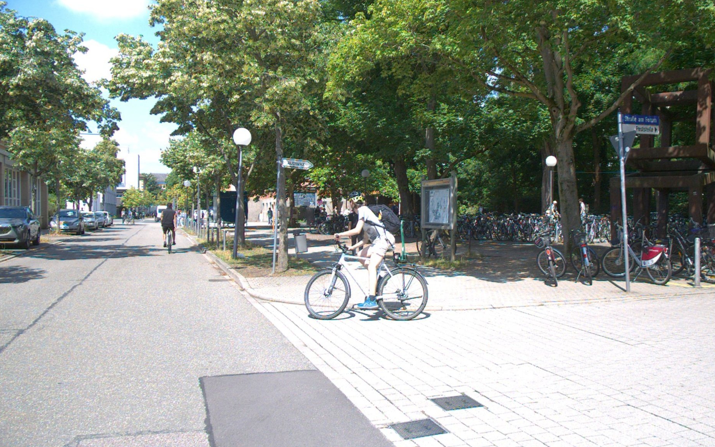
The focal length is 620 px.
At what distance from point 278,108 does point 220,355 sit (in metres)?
8.26

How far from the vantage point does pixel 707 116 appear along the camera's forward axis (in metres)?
19.2

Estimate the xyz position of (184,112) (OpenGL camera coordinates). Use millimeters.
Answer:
(-6895, 4204, -24896)

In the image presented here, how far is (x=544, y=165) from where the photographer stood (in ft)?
128

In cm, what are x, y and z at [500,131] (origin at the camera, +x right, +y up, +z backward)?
(481, 297, -2091)

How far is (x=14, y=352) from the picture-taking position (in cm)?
678

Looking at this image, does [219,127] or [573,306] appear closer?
[573,306]

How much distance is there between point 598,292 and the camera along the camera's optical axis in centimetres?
1033

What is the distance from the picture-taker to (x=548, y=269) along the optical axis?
12504 mm

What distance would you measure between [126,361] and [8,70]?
14820 millimetres

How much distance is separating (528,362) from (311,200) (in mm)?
65538

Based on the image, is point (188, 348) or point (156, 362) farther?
point (188, 348)

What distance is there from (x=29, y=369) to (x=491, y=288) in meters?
7.78

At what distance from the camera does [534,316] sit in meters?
8.57

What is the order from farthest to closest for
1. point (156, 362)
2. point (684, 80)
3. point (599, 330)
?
point (684, 80)
point (599, 330)
point (156, 362)

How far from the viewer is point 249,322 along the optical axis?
8793mm

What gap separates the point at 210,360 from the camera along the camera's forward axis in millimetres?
6601

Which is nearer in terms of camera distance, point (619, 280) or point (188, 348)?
point (188, 348)

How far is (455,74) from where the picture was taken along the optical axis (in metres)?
15.7

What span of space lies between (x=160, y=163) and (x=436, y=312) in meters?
44.0

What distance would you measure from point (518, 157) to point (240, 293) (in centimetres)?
3916

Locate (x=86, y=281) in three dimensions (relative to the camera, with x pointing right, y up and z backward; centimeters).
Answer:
(-598, -122, -1387)

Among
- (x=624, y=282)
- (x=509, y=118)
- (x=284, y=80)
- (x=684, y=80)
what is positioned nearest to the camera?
(x=624, y=282)
